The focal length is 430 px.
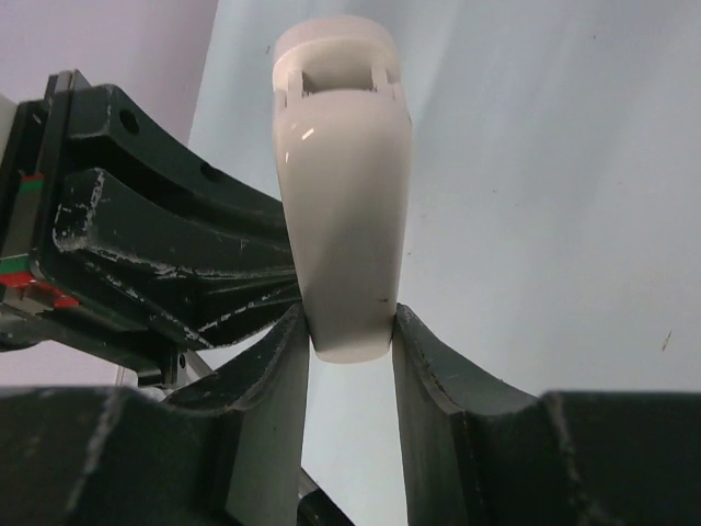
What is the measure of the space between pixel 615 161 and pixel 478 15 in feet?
0.409

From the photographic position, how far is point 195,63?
492mm

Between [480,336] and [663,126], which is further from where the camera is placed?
[480,336]

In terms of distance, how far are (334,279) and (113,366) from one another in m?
0.595

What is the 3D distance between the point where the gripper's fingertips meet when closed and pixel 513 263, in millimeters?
138

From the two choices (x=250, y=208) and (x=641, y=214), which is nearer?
(x=250, y=208)

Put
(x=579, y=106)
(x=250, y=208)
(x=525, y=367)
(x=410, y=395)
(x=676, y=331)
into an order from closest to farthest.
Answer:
(x=410, y=395) < (x=250, y=208) < (x=676, y=331) < (x=579, y=106) < (x=525, y=367)

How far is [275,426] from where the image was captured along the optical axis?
0.278 ft

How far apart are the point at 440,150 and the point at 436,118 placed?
0.071 feet

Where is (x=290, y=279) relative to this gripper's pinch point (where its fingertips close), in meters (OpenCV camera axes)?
(-0.025, -0.011, 0.025)

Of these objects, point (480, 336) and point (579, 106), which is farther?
point (480, 336)

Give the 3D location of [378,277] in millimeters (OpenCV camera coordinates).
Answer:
(6, 3, 113)

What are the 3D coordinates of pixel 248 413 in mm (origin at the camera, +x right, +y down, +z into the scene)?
(-16, 22, 64)

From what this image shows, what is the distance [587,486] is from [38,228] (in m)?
0.125

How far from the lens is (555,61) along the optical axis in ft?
0.764

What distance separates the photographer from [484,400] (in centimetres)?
7.0

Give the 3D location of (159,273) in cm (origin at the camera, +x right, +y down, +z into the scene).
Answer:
(-6.2, 0.2, 13.4)

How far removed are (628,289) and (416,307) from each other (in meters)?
0.126

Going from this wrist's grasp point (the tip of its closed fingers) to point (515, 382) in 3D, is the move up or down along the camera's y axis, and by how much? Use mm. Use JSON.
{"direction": "down", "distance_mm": 52}

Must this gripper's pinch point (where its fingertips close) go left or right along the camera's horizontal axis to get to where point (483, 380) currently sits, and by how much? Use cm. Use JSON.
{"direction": "right", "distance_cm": 2.6}

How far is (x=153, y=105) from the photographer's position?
47.9 cm

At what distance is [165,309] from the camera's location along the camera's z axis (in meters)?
0.150

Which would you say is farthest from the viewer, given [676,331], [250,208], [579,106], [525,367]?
[525,367]

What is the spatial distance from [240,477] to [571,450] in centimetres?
4.6

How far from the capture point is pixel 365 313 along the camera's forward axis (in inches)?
4.95

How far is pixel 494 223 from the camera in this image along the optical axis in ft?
0.842

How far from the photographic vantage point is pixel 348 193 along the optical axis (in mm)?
91
